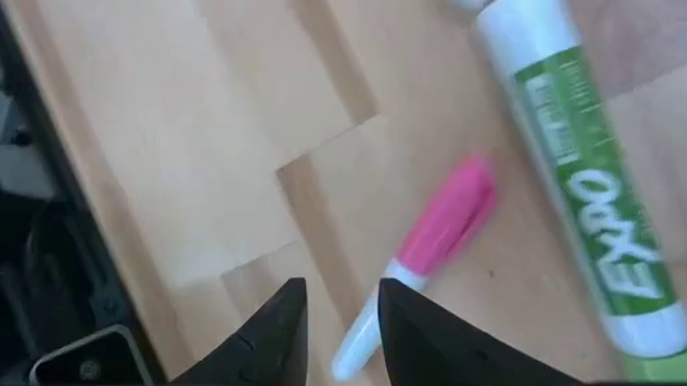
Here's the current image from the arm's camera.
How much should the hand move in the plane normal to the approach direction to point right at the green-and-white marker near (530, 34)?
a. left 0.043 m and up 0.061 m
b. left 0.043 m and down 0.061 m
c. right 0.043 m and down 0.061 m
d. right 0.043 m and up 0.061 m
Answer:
d
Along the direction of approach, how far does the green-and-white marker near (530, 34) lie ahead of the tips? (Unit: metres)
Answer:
0.013 m.
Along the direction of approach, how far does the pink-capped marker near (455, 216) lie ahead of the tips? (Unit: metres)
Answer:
0.020 m.
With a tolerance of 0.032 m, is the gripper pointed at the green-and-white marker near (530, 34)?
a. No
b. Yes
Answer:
a
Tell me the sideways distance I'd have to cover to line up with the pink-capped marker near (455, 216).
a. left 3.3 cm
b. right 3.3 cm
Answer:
b
